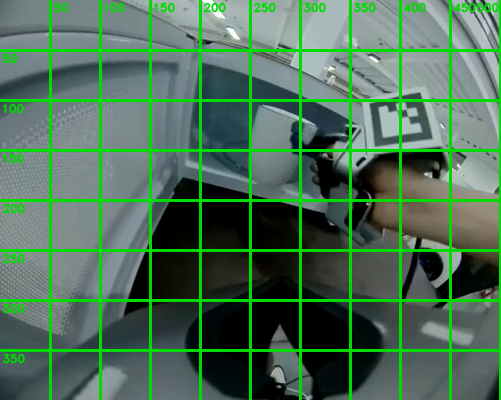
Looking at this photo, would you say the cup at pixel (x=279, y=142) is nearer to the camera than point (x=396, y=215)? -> No
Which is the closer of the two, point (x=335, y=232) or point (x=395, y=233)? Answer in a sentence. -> Point (x=335, y=232) is nearer.
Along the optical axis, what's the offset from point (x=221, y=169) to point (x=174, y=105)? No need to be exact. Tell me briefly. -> Just about -12 centimetres.
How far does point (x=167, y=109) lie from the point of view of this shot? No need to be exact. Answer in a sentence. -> It's about 18 centimetres away.
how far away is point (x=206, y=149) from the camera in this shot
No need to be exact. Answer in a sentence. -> The depth is 34 centimetres.
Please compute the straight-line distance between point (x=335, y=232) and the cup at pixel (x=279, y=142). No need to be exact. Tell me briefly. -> Around 24 centimetres.
